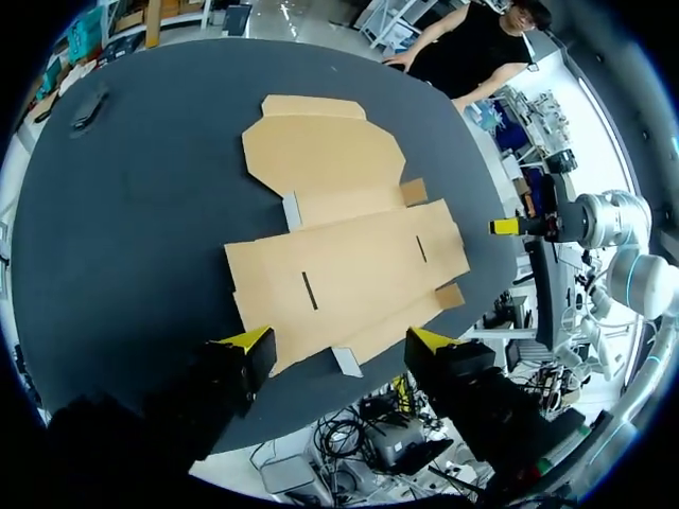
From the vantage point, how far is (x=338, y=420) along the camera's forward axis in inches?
32.03

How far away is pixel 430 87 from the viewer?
559mm

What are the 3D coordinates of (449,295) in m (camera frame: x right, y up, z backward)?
(0.167, -0.072, -0.315)

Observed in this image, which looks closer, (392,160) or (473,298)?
(392,160)

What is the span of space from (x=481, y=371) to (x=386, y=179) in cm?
31.2

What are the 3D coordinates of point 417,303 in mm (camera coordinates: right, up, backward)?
(112, -80, -309)

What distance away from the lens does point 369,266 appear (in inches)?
11.30

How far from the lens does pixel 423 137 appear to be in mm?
429

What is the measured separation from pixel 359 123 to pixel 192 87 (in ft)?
0.954

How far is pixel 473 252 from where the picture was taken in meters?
0.417

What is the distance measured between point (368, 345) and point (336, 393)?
74 millimetres

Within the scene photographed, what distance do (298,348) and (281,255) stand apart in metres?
0.104

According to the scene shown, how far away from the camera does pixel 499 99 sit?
107.38 inches

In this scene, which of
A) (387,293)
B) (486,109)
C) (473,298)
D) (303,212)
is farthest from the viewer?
(486,109)

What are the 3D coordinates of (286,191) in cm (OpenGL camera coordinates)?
(-6.5, 6.9, -25.6)

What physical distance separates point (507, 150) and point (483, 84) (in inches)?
130.60

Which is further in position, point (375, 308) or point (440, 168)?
point (440, 168)

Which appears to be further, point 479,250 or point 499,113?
point 499,113

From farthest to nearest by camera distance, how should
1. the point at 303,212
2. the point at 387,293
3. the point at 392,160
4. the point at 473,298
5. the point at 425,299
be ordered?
1. the point at 473,298
2. the point at 392,160
3. the point at 425,299
4. the point at 387,293
5. the point at 303,212

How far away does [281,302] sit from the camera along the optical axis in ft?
0.745

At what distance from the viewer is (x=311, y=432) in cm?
75.5

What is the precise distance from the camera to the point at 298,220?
24.2 centimetres

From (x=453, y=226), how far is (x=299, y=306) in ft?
0.931
